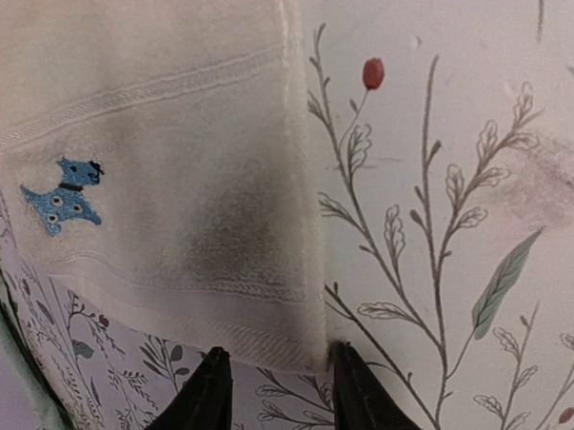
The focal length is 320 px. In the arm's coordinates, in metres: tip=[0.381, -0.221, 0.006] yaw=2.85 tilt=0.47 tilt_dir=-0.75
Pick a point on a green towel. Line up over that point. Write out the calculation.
Green towel: at (52, 418)
Where the gripper would land: (292, 346)
Offset right in the picture ≈ -0.262 m
Offset up in the picture ≈ -0.214 m
Picture right, in the arm's axes = (cos(yaw), sin(yaw)) = (cos(2.85), sin(2.85)) = (-0.958, 0.287)
Picture up, in the arm's axes = (-sin(yaw), cos(yaw)) = (-0.287, -0.958)
Move = offset right * picture right + offset up * picture up = -0.262 * (-0.958, 0.287) + (-0.214) * (-0.287, -0.958) = (0.312, 0.130) m
New position = tip + move = (0.381, -0.221) + (0.312, 0.130) = (0.693, -0.091) m
Distance to move = sqrt(0.312^2 + 0.130^2) = 0.338 m
Lined up before moving (within 0.02 m)? 0.338 >= 0.02, so no
